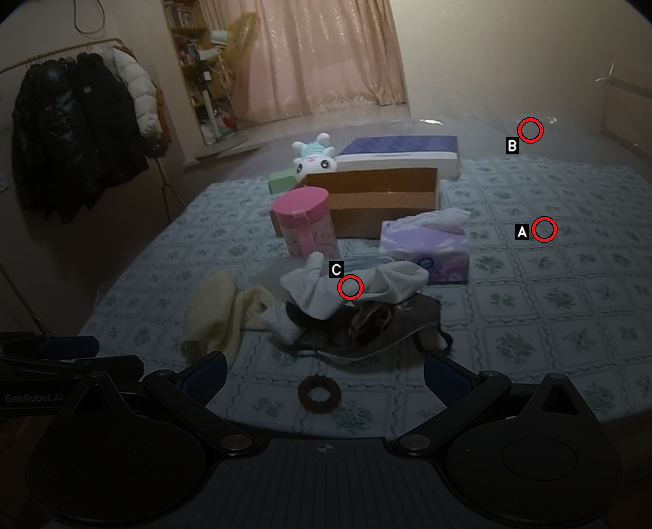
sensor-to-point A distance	48.2 cm
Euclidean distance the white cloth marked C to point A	42.9 cm
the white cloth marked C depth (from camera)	38.0 cm
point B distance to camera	100.1 cm
